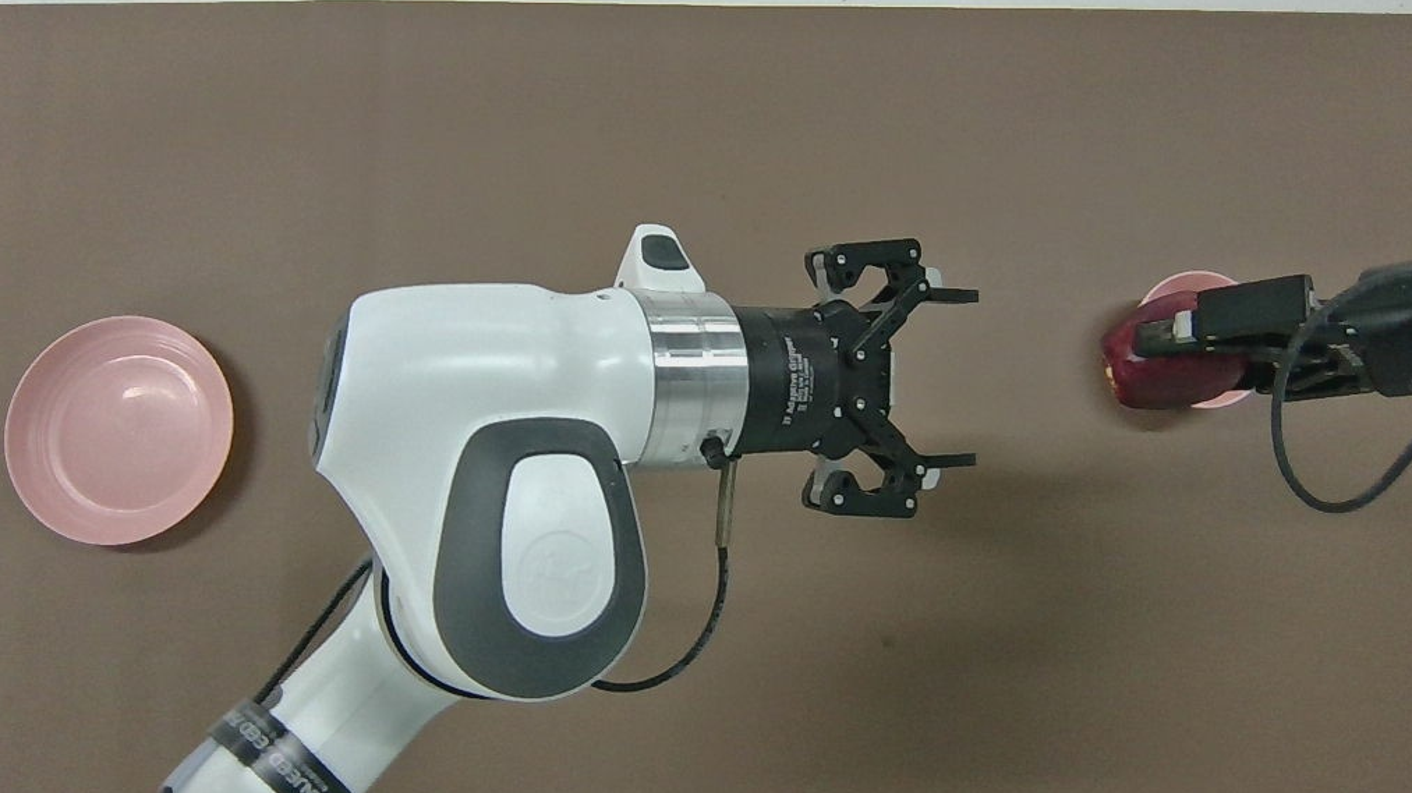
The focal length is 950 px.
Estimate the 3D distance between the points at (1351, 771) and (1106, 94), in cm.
65.4
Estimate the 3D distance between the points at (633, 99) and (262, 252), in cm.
37.6
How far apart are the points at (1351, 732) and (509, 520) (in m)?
0.842
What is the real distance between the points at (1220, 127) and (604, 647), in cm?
83.2
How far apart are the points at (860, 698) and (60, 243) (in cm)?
84.6
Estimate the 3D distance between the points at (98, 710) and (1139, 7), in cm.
115.1
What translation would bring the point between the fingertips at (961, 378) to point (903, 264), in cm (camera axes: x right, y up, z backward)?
-4.1, 6.3, 3.8
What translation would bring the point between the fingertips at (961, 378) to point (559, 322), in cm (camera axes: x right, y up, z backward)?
-20.8, 2.4, 15.4
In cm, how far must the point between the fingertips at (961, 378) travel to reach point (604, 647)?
28.0
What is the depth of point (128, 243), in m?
0.890
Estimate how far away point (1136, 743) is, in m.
0.842
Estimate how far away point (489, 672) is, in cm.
36.5
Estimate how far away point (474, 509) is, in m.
0.366
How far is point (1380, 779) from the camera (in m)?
0.837
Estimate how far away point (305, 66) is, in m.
0.922
